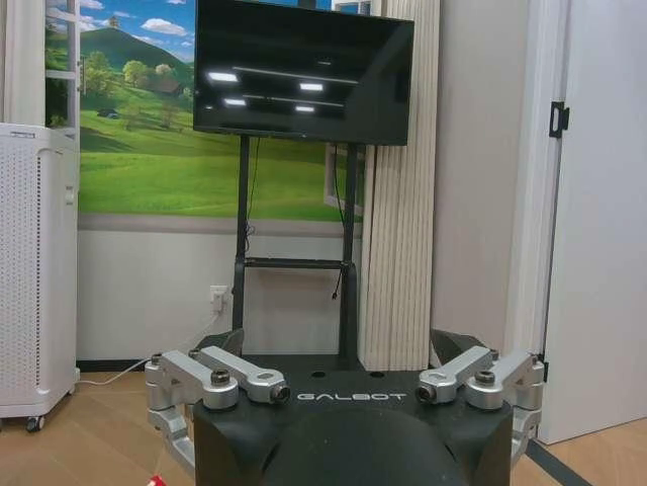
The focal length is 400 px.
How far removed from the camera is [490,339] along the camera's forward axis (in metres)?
1.548

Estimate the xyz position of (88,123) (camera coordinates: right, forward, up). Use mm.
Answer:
(-1050, 1789, 559)

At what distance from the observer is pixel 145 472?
119.1cm

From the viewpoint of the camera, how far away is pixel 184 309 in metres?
1.938

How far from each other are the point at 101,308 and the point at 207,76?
1.180 metres

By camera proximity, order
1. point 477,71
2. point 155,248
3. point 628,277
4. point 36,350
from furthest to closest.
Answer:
point 155,248, point 477,71, point 628,277, point 36,350

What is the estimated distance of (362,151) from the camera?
2001 millimetres

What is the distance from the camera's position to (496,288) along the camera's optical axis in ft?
5.109

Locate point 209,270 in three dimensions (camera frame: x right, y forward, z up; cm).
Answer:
(-53.4, 194.7, -12.7)

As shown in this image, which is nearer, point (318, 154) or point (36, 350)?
point (36, 350)

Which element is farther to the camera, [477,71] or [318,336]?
[318,336]

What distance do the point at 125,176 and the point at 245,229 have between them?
61.2cm

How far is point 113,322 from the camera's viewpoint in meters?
1.882

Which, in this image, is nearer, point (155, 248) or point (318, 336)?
point (155, 248)

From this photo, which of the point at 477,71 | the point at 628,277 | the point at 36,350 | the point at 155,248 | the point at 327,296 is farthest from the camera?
the point at 327,296

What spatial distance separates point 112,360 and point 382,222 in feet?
4.833

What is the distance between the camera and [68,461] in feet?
3.999

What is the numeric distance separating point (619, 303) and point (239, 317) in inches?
60.91

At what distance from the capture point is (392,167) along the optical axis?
6.348ft

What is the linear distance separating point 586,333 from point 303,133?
1.390 m

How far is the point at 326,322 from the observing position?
206.9 cm

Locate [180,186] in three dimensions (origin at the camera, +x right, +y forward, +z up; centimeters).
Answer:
(-65.9, 188.8, 28.0)

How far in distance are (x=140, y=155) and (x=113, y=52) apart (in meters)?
0.475
